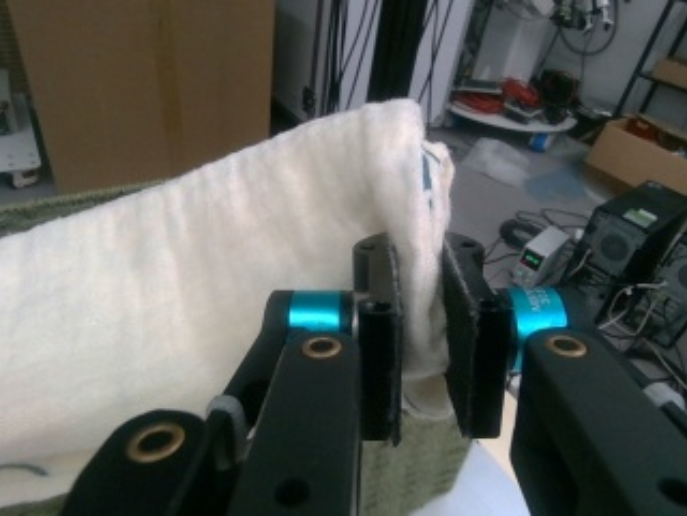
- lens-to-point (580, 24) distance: 248.8 cm
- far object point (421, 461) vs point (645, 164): point (645, 164)
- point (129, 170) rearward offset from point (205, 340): 159.1 cm
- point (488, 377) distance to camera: 7.7 cm
